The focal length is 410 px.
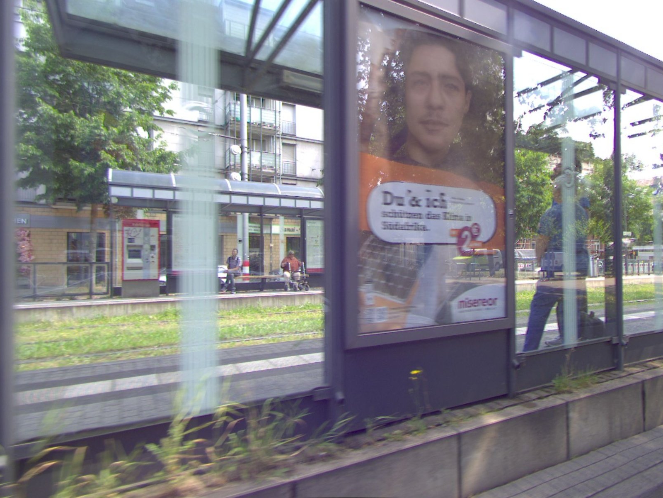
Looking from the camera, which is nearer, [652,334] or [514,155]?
[514,155]

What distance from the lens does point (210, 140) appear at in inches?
72.4

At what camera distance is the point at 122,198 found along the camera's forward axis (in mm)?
11502

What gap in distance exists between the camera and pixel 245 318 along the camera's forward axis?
27.9 ft

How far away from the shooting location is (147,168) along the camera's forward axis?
19.2 m

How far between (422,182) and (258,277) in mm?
11162

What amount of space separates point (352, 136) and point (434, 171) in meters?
0.60

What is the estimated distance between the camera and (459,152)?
2.54 metres

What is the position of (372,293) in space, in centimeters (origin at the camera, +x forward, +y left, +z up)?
(227, -23, -24)

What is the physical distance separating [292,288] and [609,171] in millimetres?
9527

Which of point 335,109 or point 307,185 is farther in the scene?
point 307,185

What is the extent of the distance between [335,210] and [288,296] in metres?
9.17

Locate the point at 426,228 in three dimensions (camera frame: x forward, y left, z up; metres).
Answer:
(2.47, -0.59, 0.12)

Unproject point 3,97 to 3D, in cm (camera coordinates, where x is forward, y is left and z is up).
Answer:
(154, 118, 52)

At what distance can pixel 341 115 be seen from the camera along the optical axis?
2136 mm

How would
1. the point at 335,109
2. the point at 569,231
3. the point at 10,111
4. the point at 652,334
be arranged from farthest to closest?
the point at 652,334
the point at 569,231
the point at 335,109
the point at 10,111

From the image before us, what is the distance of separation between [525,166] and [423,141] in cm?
3204

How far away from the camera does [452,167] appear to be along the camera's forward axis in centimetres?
253

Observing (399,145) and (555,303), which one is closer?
(399,145)

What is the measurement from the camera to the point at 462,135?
2.55 meters

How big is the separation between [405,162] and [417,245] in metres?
0.47

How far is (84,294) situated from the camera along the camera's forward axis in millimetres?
11064

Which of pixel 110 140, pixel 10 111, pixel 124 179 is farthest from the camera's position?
pixel 110 140
